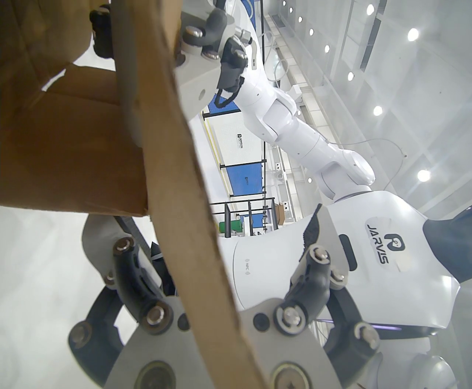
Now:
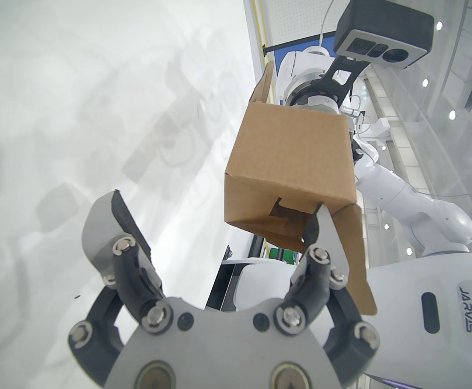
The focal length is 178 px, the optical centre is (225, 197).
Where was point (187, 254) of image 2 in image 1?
[84, 270]
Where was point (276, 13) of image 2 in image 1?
out of view
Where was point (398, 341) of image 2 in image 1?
hidden
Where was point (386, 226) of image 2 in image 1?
[309, 180]
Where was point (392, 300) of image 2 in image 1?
hidden
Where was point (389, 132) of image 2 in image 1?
[301, 97]
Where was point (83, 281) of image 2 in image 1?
out of view
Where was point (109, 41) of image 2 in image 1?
out of view
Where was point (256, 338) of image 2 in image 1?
on the gripper
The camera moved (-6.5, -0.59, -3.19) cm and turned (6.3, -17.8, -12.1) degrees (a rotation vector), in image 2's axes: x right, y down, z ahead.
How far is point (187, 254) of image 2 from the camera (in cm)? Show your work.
In image 1: (84, 270)
Lens distortion: too large to triangulate
Estimated depth ~ 29.3 cm
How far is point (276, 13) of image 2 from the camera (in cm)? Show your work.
In image 1: out of view, so can't triangulate
Estimated depth ~ 206.7 cm
